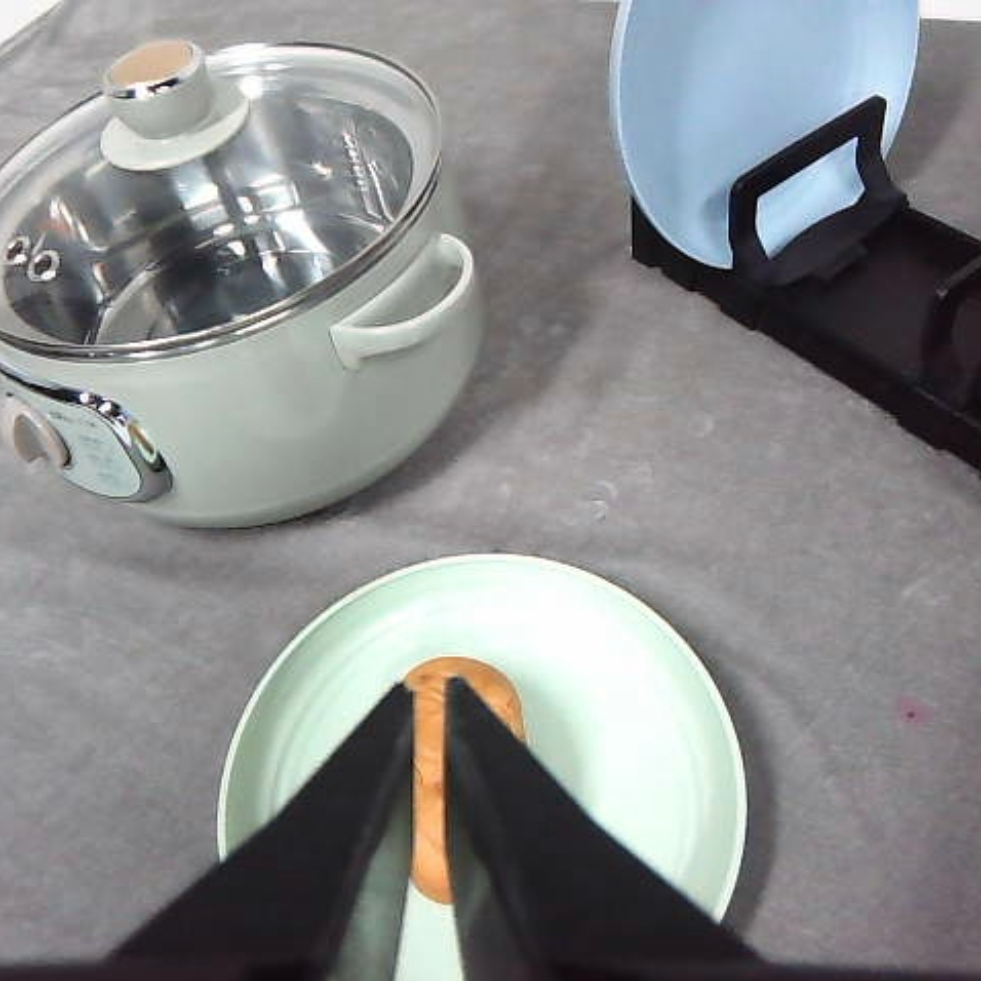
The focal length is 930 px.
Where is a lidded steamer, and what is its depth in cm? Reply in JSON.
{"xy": [245, 327], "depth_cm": 38.0}
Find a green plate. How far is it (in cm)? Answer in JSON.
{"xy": [614, 676], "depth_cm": 38.6}
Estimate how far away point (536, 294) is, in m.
0.56
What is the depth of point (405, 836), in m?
0.09
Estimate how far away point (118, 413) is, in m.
0.41
